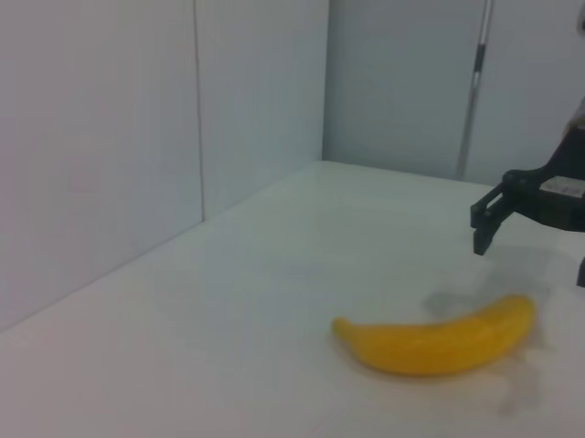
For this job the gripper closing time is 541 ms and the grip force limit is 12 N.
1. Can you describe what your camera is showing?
A yellow banana-shaped object lies on a white surface with pale panels behind it, and part of a dark gripper shows at the right edge.
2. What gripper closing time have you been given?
The gripper closing time is 541 ms.
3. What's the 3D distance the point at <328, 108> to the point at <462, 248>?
43.3 centimeters.
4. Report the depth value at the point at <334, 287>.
55.7 centimeters.
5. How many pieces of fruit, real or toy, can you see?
Just one
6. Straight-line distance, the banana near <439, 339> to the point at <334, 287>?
14.5 centimeters.
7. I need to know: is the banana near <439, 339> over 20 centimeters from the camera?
Yes.
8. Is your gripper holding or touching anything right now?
No, the gripper is not holding or touching anything.
